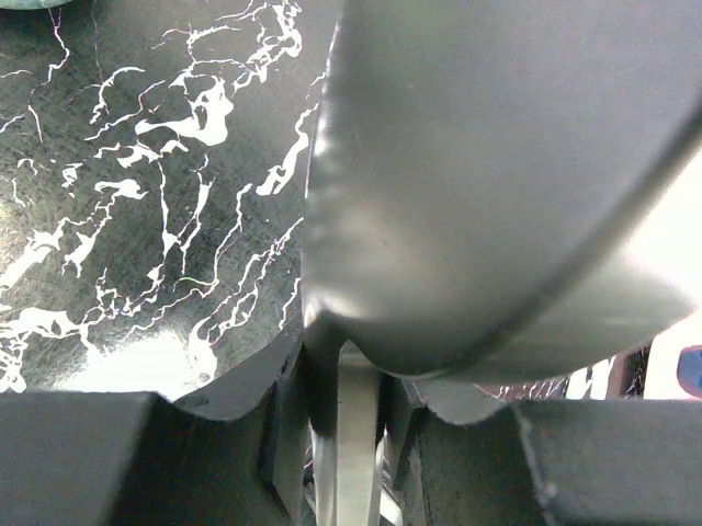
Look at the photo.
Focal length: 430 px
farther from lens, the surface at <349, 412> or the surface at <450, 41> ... The surface at <349, 412>
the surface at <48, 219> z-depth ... 20.8 cm
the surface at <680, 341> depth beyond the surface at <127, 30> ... 33.4 cm
